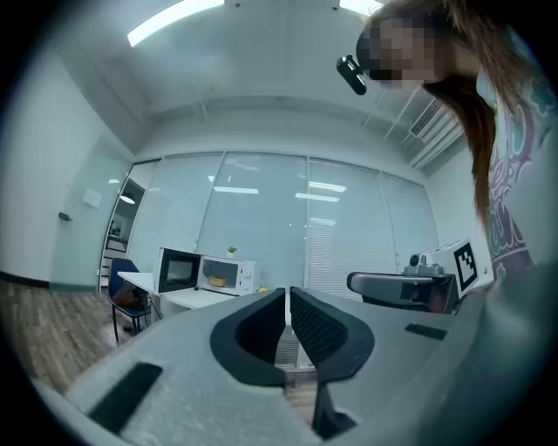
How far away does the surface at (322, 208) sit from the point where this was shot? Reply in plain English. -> In this image, the depth of the surface at (322, 208) is roughly 132 cm.
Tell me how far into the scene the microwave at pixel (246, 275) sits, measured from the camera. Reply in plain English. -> The photo places the microwave at pixel (246, 275) at a depth of 79 cm.
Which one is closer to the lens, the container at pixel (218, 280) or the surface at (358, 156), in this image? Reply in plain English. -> Comparing how far the container at pixel (218, 280) and the surface at (358, 156) are from the camera, the nearer is the container at pixel (218, 280).
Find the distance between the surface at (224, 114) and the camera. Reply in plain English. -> Seen from the camera, the surface at (224, 114) lies at a depth of 179 cm.
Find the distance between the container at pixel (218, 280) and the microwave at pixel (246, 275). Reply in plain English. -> The segment joining the container at pixel (218, 280) and the microwave at pixel (246, 275) has a length of 20 cm.
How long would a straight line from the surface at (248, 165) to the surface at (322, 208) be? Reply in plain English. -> A straight line from the surface at (248, 165) to the surface at (322, 208) would be 99 cm long.
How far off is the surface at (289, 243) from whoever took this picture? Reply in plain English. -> From the viewpoint of this photo, the surface at (289, 243) is 120 cm away.
